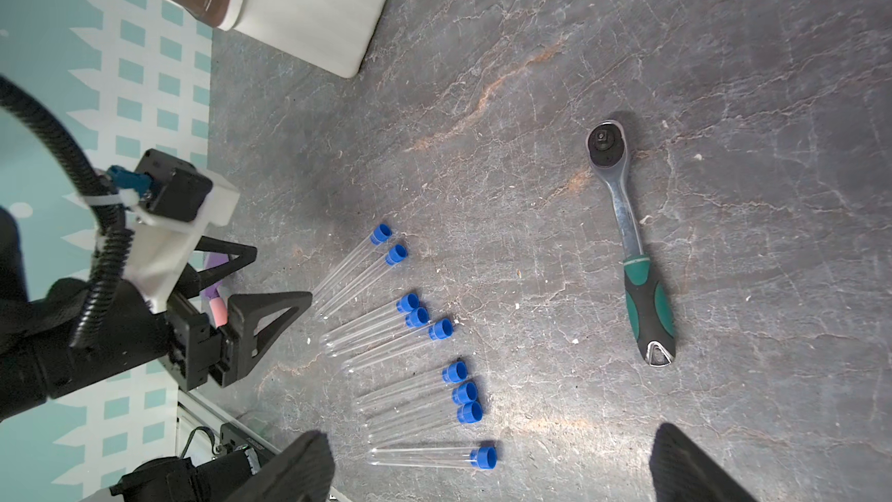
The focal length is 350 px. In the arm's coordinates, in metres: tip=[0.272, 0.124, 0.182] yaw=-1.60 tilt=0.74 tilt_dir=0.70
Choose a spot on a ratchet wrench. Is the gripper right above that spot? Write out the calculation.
Ratchet wrench: at (635, 262)
Going straight down, the gripper lands at: (617, 354)
Offset right in the image ≈ 0.015 m
Offset up in the image ≈ 0.058 m
Image right, in the arm's axes = (cos(yaw), sin(yaw)) = (cos(-1.60), sin(-1.60)) = (-0.029, -1.000)
Image up, in the arm's axes = (-sin(yaw), cos(yaw)) = (1.000, -0.029)
Move = offset right * image right + offset up * image up = 0.015 * (-0.029, -1.000) + 0.058 * (1.000, -0.029) = (0.058, -0.017) m
Goal = tip + move = (0.272, 0.124) + (0.058, -0.017) = (0.330, 0.107) m
Length of the move = sqrt(0.058^2 + (-0.017)^2) = 0.060 m
Lined up (within 0.02 m)? 0.060 >= 0.02, so no
